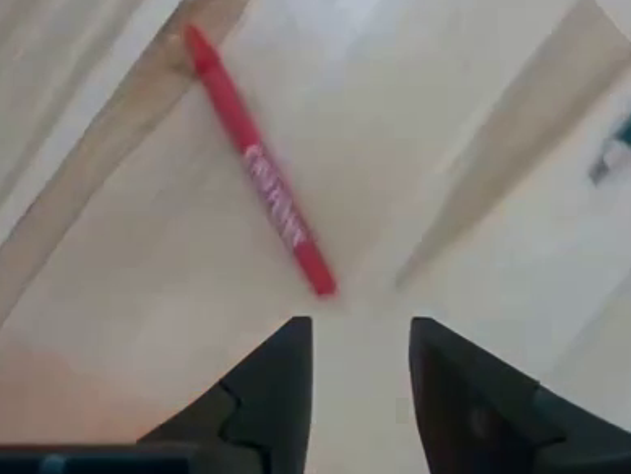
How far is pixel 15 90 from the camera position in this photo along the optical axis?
0.487ft

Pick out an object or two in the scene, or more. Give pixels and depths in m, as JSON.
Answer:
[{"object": "red crayon", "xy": [258, 182], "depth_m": 0.164}]

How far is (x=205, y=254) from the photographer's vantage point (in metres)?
0.166

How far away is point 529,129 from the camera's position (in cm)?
18.1

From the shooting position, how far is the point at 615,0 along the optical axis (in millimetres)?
179

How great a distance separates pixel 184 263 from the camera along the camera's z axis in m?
0.166

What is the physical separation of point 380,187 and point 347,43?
4.6 centimetres

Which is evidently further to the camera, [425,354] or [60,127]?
[60,127]

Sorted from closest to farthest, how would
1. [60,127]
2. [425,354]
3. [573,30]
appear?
1. [425,354]
2. [60,127]
3. [573,30]

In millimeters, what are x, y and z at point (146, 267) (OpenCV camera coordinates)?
(-52, 9, 163)

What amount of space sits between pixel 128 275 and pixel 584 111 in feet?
0.536

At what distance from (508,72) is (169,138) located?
0.112 metres

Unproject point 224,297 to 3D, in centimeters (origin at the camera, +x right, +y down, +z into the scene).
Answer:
(-2.9, 2.0, 17.0)

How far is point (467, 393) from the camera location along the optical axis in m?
0.072

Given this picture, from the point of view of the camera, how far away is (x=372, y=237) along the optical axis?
17.6 centimetres

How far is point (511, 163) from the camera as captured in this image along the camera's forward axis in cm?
18.1

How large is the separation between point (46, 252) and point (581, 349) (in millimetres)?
192

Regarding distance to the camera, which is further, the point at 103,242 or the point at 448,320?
the point at 448,320
